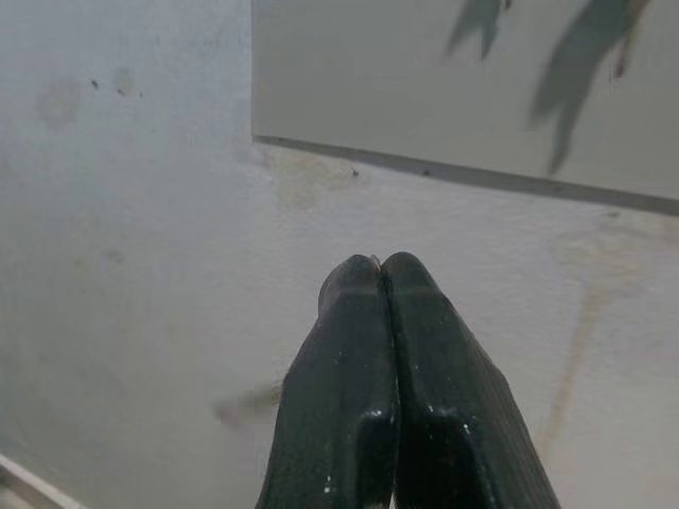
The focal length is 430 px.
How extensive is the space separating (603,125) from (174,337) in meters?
0.46

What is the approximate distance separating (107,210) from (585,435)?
1.638ft

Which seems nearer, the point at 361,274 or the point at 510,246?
the point at 361,274

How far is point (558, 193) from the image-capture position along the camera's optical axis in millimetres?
272

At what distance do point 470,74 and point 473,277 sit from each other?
139mm

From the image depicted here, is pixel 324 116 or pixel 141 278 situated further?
pixel 141 278

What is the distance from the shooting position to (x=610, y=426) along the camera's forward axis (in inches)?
12.28

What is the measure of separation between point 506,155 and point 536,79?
4.7 centimetres

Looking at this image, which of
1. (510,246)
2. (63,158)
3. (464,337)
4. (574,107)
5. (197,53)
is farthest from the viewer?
(63,158)

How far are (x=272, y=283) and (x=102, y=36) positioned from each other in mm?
275

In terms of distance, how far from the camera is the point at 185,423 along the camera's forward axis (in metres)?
0.55

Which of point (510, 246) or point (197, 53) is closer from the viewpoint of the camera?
point (510, 246)

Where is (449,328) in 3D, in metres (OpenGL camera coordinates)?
(0.017, -0.012, -0.068)

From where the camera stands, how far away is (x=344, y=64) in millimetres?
303

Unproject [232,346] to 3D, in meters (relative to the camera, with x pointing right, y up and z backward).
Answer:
(-0.113, -0.103, -0.458)

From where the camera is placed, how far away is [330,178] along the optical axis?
0.34m

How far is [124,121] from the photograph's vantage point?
41.7cm

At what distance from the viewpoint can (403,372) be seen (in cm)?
6.3

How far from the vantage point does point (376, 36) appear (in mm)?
287

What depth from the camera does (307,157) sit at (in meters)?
0.34

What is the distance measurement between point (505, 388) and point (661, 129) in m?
0.24

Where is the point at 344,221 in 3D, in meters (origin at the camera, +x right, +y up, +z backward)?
(0.004, 0.023, -0.348)

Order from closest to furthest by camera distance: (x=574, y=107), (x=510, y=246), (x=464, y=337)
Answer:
(x=464, y=337), (x=574, y=107), (x=510, y=246)
